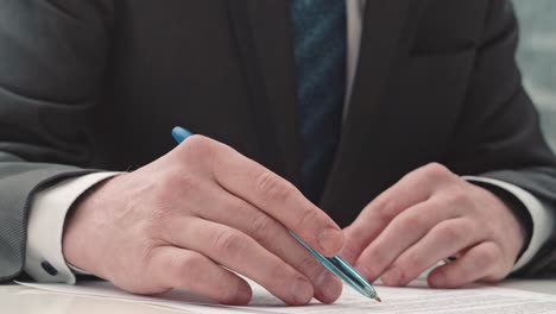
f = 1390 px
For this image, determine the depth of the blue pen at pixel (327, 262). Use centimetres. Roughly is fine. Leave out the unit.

73

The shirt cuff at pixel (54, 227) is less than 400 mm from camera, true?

no

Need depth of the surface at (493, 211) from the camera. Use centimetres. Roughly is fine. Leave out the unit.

90

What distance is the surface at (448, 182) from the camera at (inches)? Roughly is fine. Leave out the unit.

35

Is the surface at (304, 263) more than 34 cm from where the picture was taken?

yes

